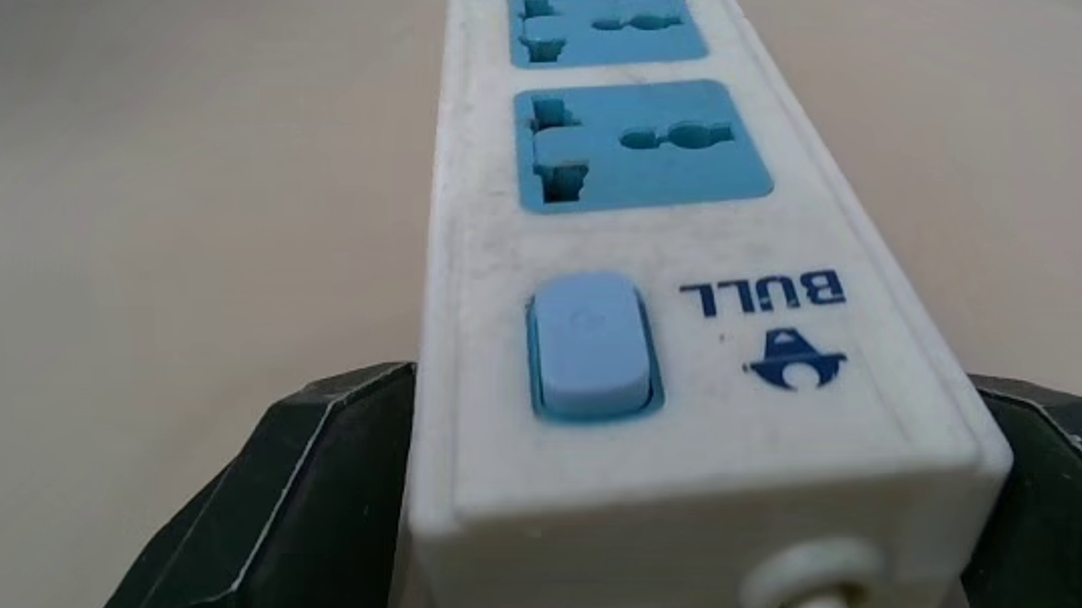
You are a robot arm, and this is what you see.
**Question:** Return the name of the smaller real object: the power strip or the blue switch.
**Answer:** the blue switch

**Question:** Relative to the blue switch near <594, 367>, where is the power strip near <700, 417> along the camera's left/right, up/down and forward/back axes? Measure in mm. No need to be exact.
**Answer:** right 10 mm, down 5 mm, back 1 mm

